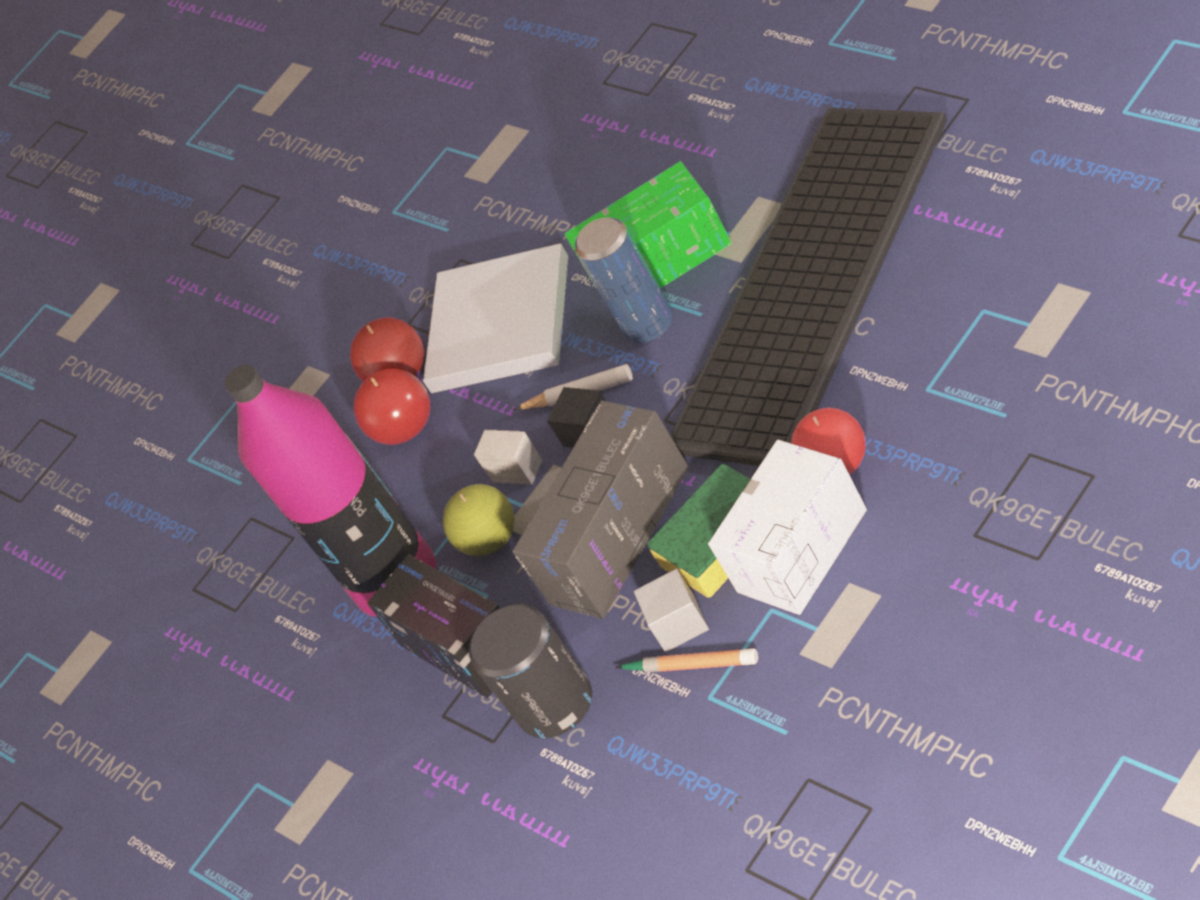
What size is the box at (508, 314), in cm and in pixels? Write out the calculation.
Real span ≈ 14.4 cm
Endpoints: (430, 332), (563, 303)
Apparent span = √((563 - 430)² + (332 - 303)²) = 136 px
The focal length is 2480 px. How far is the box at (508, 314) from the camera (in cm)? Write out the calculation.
Distance from the camera = focal length × real span / apparent span = 2480 × 14.4 / 136 = 262.6 cm
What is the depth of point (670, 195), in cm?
244.6
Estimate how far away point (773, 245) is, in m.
2.424
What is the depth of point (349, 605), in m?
2.371
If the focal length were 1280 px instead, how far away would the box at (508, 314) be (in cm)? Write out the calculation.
Distance from the camera = focal length × real span / apparent span = 1280 × 14.4 / 136 = 135.5 cm
